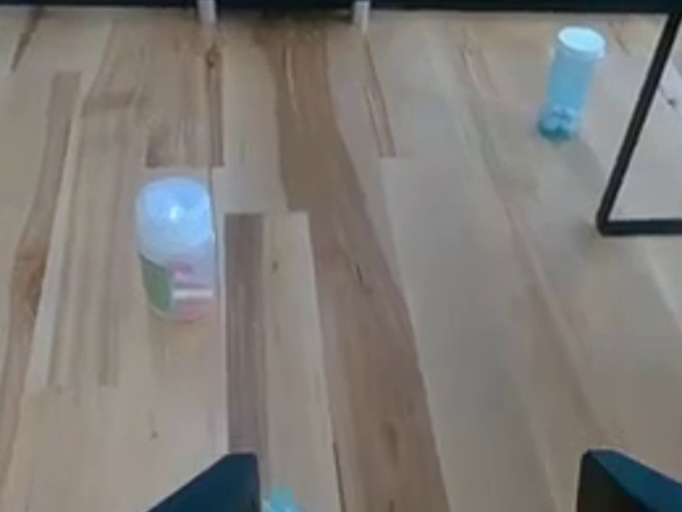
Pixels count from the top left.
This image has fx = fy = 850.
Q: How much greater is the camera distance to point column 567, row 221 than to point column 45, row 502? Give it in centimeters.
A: 14.5
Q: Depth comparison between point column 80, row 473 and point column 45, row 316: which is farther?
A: point column 45, row 316
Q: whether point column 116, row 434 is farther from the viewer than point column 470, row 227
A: No.
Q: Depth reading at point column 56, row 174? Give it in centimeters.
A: 46.9
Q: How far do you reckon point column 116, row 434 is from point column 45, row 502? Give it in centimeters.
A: 4.0
